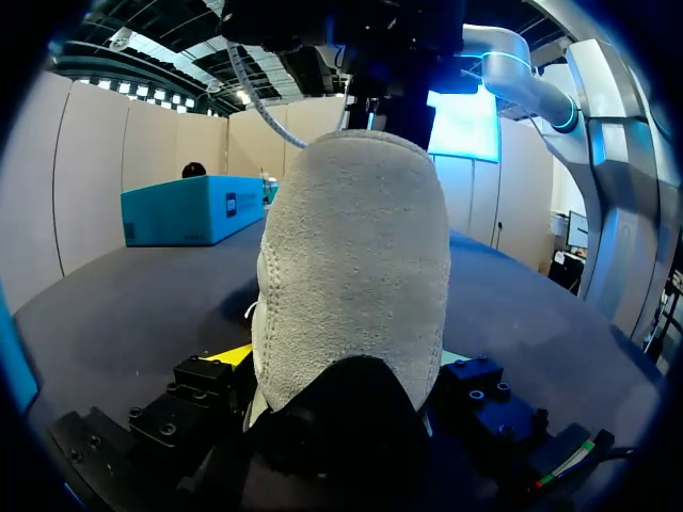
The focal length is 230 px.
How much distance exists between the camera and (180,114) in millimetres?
1587

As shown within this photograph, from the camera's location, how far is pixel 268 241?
0.08m

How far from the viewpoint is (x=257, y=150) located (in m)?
2.28

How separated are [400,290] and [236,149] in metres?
2.92

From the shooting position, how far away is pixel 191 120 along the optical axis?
1754 millimetres

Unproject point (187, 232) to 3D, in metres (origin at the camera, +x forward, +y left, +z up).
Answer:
(0.386, 0.312, 0.060)

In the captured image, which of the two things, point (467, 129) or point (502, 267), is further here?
point (467, 129)

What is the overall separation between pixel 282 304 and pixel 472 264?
0.37 metres

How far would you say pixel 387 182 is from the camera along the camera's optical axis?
0.08 metres

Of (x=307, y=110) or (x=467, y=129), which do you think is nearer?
(x=467, y=129)

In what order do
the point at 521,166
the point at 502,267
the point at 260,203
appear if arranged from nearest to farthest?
the point at 502,267, the point at 260,203, the point at 521,166

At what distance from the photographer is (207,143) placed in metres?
2.07

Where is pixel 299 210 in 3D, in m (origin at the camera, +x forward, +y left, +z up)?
(0.080, 0.014, 0.018)

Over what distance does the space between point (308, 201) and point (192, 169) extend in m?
1.71

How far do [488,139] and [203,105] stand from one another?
584.2cm

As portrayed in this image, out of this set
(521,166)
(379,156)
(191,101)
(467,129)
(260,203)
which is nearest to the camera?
(379,156)

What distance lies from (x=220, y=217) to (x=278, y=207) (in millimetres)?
416

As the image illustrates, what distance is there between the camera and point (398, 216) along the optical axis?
7.8 centimetres

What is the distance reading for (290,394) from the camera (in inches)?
2.92

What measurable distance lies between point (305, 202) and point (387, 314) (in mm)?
50

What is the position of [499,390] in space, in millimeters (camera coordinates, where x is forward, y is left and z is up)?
(63, -66, -53)

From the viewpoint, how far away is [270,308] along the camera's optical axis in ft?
0.27

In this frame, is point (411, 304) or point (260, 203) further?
point (260, 203)
